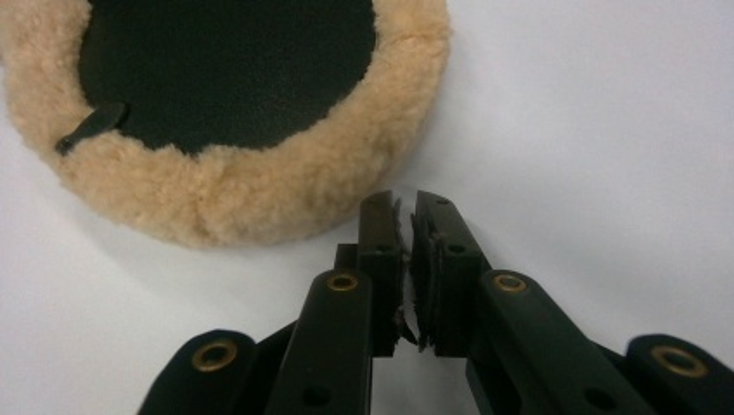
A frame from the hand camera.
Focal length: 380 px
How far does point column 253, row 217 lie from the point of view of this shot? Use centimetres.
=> 9.2
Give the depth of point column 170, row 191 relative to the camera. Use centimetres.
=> 9.5
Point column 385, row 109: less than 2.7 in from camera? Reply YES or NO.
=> NO.
